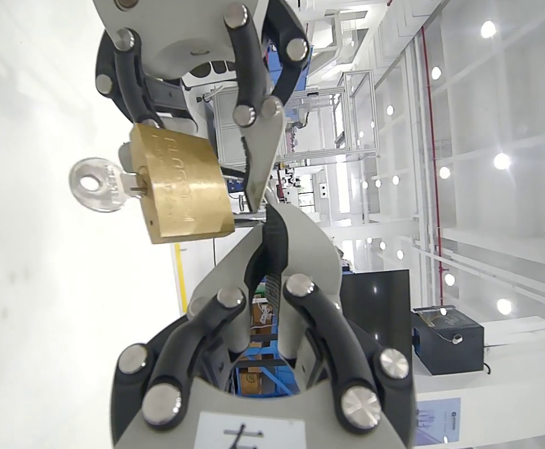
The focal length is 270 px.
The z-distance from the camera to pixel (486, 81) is 411.5 cm.
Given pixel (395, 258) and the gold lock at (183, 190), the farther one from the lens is pixel (395, 258).
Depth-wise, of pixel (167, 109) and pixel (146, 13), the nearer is pixel (146, 13).
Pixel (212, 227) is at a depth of 11.6 cm.
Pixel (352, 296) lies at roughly 223.1 cm from the camera.
